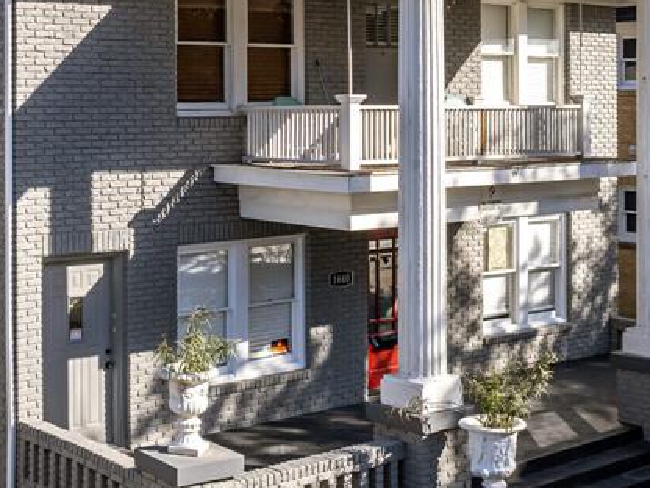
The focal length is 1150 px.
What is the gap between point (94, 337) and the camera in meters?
12.0

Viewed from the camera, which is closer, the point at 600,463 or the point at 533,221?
the point at 600,463

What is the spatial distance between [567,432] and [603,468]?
0.93m

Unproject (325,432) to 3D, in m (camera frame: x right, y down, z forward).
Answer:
(-0.01, 2.11, 13.18)

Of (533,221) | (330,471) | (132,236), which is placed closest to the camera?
(330,471)

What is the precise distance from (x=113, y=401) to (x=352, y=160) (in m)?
3.57

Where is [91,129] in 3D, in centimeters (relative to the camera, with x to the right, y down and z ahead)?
(-241, -119, 1173)

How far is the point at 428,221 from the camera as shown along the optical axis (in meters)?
11.0

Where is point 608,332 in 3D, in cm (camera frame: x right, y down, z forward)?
(424, 131, 1809)

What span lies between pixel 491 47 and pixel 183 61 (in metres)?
5.16

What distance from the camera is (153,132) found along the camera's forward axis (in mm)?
12240

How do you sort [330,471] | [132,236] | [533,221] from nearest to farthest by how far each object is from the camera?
1. [330,471]
2. [132,236]
3. [533,221]

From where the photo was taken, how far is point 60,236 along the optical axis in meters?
11.5

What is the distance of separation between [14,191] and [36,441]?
244 centimetres

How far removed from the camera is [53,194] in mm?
11476

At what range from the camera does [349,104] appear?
11.6m

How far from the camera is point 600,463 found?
41.3 ft

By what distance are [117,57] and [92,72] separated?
1.15 ft

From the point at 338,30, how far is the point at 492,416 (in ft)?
18.2

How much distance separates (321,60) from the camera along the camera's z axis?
13.8 meters

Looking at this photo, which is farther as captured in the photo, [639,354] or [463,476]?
[639,354]

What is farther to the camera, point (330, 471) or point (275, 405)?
point (275, 405)

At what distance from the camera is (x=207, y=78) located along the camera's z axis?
12.9 metres
